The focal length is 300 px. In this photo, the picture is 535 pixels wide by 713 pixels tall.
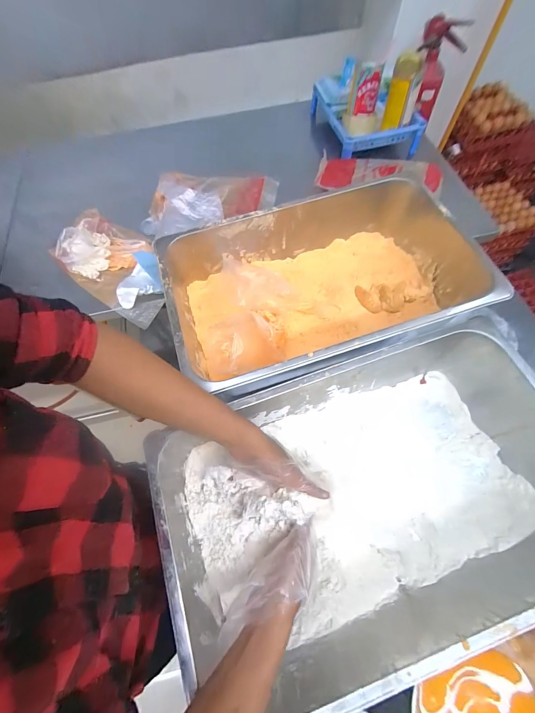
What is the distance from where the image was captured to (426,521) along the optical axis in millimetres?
460

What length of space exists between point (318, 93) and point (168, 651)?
4.638ft

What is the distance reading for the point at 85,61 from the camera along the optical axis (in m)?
0.954

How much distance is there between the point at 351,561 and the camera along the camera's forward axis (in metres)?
0.436

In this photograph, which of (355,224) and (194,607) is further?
(355,224)

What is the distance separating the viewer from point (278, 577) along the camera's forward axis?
327 mm

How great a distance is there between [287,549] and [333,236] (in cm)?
61.3

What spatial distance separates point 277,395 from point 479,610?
0.330 metres

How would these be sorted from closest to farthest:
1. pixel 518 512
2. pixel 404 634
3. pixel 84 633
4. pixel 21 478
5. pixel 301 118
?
pixel 21 478, pixel 84 633, pixel 404 634, pixel 518 512, pixel 301 118

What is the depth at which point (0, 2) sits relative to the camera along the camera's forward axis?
75.0cm

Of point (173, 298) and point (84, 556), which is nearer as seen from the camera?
point (84, 556)

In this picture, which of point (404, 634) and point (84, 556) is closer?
point (84, 556)

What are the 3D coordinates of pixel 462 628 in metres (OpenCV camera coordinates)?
(0.206, 0.286, 0.311)

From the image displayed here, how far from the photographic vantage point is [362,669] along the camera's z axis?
12.04 inches

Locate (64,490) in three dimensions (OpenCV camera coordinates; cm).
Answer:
(-16.5, 10.9, 24.0)

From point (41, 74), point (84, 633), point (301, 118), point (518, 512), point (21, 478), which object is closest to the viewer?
point (21, 478)

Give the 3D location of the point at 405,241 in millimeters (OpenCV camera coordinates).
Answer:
(303, -255, 651)

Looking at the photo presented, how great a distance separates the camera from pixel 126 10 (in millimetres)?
716

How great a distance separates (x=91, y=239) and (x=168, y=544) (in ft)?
2.205

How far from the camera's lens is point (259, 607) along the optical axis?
1.036 feet

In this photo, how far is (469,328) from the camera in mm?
437

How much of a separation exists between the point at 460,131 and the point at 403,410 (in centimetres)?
139.4

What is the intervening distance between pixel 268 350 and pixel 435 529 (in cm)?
38.6
